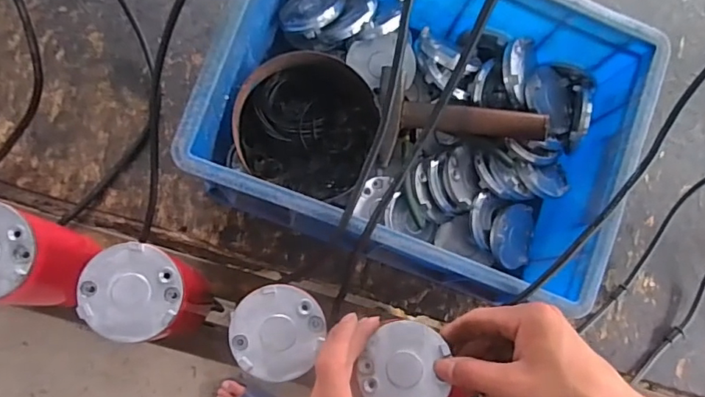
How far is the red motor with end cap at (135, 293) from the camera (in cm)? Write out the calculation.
Opposite edges: (76, 299), (211, 299)
True span ~ 12.6 cm
Apparent span = 211 - 76 = 135 px
Focal length ~ 510 px
Distance from the camera = focal length * true span / apparent span = 510 * 12.6 / 135 = 47.6 cm
